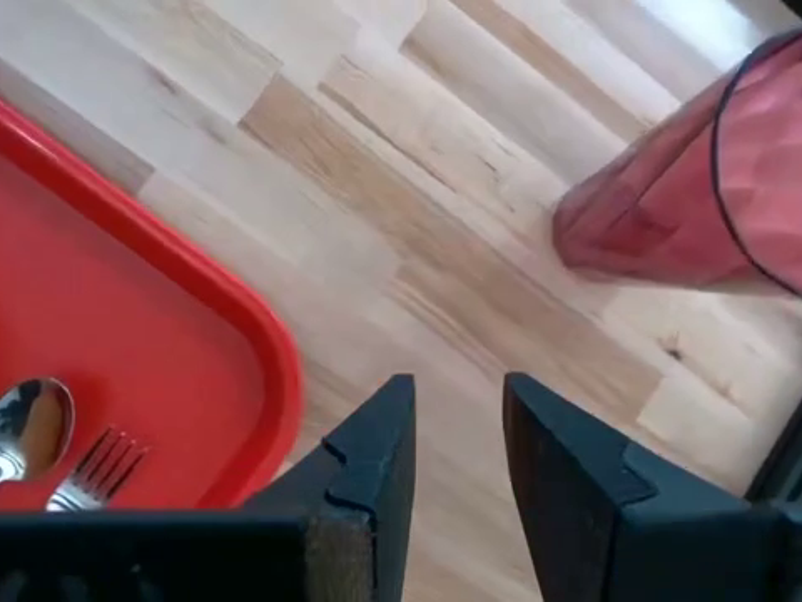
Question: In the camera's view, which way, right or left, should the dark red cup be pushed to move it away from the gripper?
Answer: right

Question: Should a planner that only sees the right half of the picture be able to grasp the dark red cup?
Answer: yes

